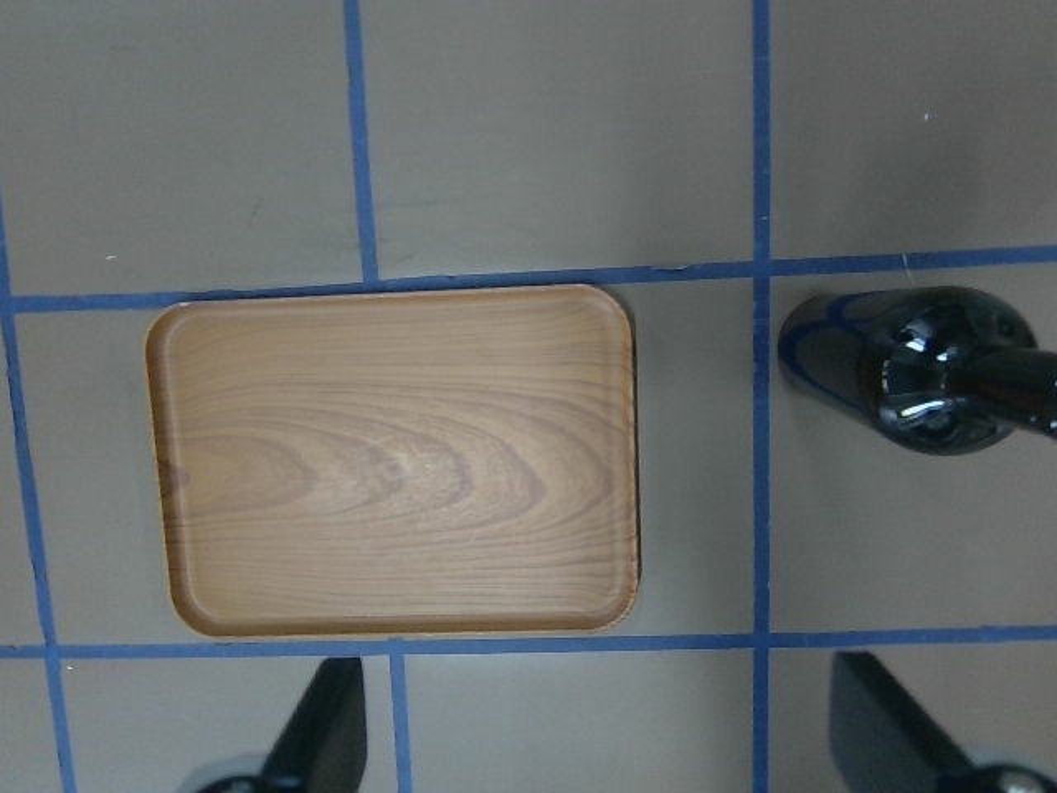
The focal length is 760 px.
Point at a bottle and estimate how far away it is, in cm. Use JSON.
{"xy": [942, 367], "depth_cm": 30.9}
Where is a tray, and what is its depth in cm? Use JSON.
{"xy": [387, 463], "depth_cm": 49.8}
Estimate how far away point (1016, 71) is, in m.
0.45
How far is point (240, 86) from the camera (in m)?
0.47
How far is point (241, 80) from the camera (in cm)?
47.1
